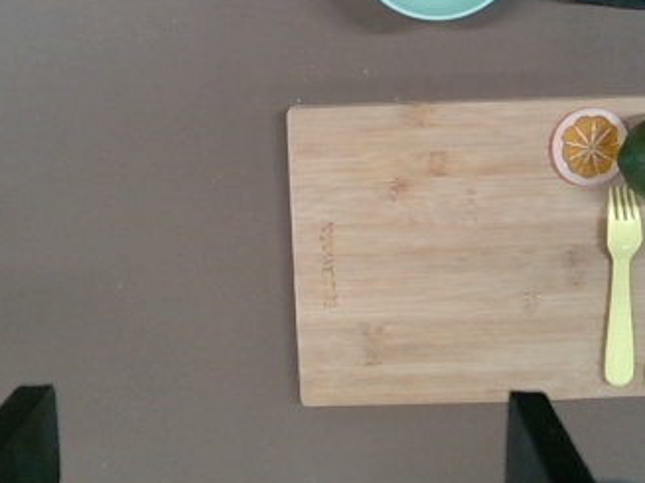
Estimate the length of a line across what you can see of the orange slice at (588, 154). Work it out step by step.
Actual size ≈ 5.6 cm
Edge pixels: (588, 109), (588, 184)
Apparent size = 184 - 109 = 75 px
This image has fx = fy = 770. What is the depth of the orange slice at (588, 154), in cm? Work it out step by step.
Distance = focal length · actual size / apparent size = 770 · 5.6 / 75 = 57.5 cm
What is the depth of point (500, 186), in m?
0.570
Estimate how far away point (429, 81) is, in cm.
57.2
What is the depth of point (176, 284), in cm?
60.1
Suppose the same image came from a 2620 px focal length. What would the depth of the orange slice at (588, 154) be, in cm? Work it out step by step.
Distance = focal length · actual size / apparent size = 2620 · 5.6 / 75 = 195.6 cm
